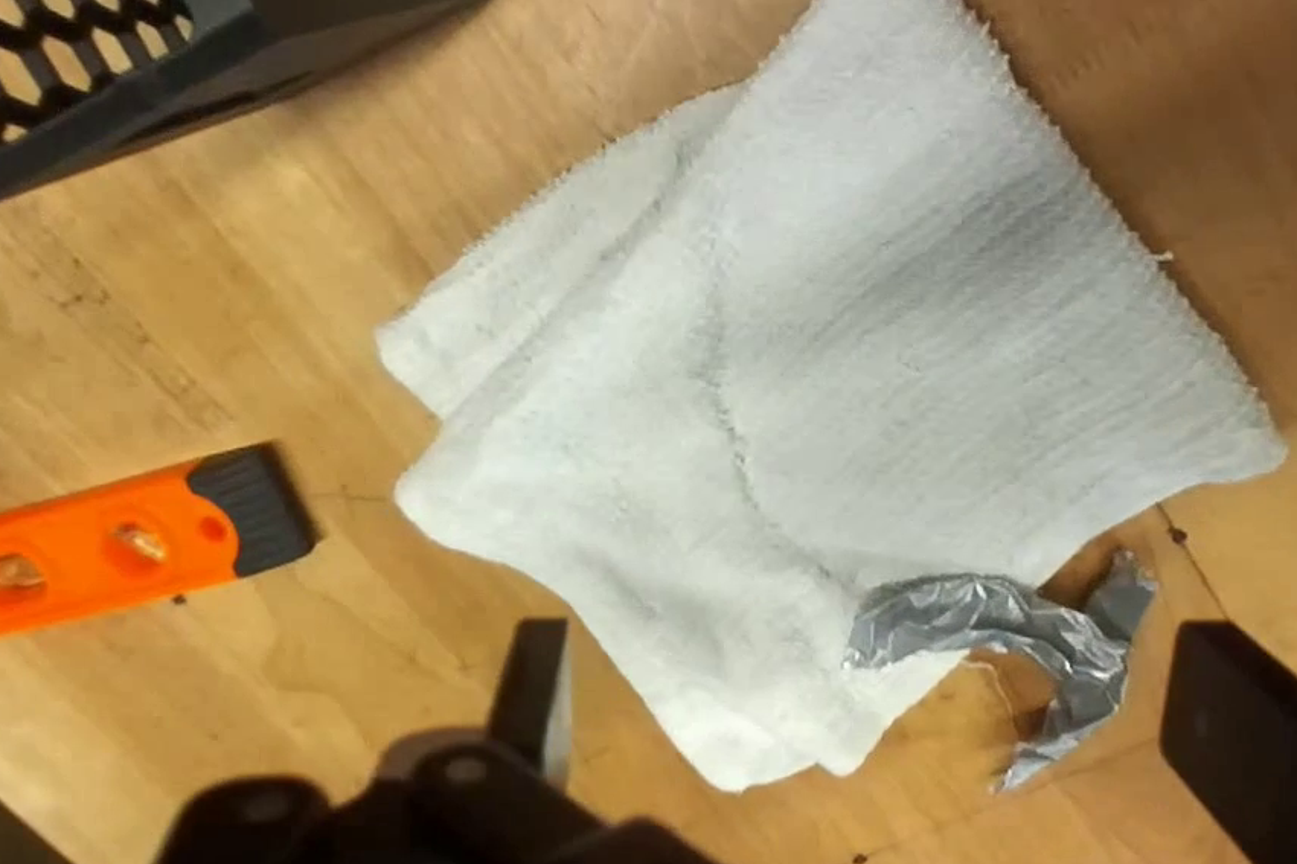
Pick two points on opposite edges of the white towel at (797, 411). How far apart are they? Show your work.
True span ≈ 19.5 cm
Opposite edges: (558, 592), (1095, 186)
Span in the image = √((1095 - 558)² + (592 - 186)²) = 673 px
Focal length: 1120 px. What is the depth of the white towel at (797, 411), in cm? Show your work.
Depth = focal length · true span / span in the image = 1120 · 19.5 / 673 = 32.5 cm
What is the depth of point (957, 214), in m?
0.293
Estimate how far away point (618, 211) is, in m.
0.313
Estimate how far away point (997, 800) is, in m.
0.391
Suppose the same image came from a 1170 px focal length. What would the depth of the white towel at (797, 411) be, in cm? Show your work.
Depth = focal length · true span / span in the image = 1170 · 19.5 / 673 = 33.9 cm
